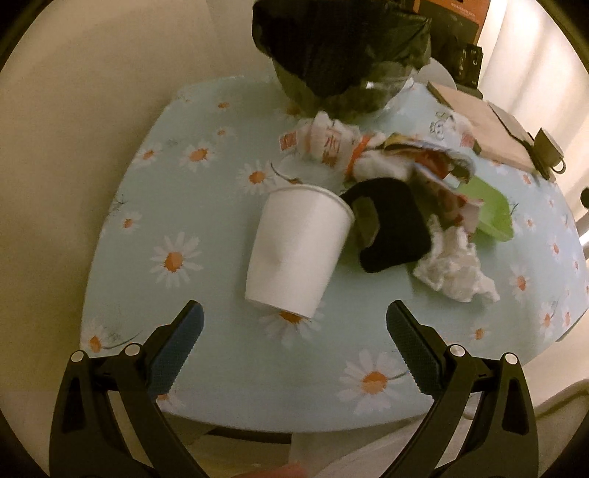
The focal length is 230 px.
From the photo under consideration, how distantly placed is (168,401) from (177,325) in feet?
0.502

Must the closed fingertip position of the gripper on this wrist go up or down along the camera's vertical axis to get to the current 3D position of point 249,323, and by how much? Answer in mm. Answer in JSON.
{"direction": "down", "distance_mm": 38}

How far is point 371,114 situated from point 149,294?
37.0 centimetres

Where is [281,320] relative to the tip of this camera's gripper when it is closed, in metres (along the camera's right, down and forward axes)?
(-0.010, 0.034, 0.055)

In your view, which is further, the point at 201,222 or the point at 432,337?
the point at 201,222

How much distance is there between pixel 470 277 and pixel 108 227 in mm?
423

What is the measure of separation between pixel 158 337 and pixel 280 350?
0.124 m

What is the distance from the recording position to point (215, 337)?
7.06 inches

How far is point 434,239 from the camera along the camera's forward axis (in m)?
0.182

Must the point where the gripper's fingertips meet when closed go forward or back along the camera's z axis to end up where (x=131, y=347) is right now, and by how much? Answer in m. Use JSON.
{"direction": "back", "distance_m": 0.069}

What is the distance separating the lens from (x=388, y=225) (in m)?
0.169

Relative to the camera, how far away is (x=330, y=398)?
15.4 cm

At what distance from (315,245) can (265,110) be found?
0.271 metres

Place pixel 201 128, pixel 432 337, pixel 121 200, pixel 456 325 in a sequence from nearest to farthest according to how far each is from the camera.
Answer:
pixel 432 337, pixel 456 325, pixel 121 200, pixel 201 128

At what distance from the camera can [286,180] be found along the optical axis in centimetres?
25.0

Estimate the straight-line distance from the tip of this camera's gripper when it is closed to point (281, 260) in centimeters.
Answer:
3.1

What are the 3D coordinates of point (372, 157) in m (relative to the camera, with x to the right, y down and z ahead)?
(0.083, -0.086, 0.218)

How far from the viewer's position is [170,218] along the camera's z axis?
0.234 m

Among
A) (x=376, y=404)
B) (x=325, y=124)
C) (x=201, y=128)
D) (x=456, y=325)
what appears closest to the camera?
(x=376, y=404)

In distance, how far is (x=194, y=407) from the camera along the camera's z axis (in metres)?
0.148

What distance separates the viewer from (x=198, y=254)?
0.703 ft

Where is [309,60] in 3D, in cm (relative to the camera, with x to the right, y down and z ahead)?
(1.8, -20.0, 19.4)

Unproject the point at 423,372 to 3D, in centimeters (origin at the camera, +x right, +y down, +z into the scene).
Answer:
(5.0, 5.1, 6.6)

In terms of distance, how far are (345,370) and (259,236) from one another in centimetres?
13.2

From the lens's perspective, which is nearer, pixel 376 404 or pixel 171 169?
pixel 376 404

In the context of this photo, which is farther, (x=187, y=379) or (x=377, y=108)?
(x=377, y=108)

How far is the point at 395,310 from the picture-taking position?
10.1 cm
